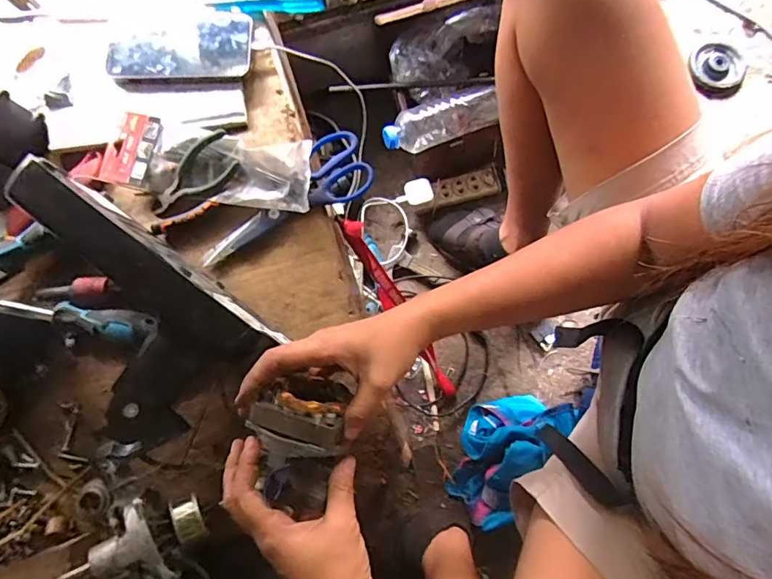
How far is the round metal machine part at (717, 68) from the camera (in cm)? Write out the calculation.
Opposite edges: (689, 71), (746, 71)
Actual span parallel to the image plane ≈ 11.3 cm
Span in pixels = 746 - 689 = 57 px
Focal length ≈ 480 px
Distance = focal length · actual span / span in pixels = 480 · 11.3 / 57 = 95.2 cm
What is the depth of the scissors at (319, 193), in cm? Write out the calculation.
Opposite edges: (203, 259), (374, 173)
Actual span parallel to the image plane ≈ 20.7 cm
Span in pixels = √((374 - 203)² + (259 - 173)²) = 191 px
Distance = focal length · actual span / span in pixels = 480 · 20.7 / 191 = 52.0 cm
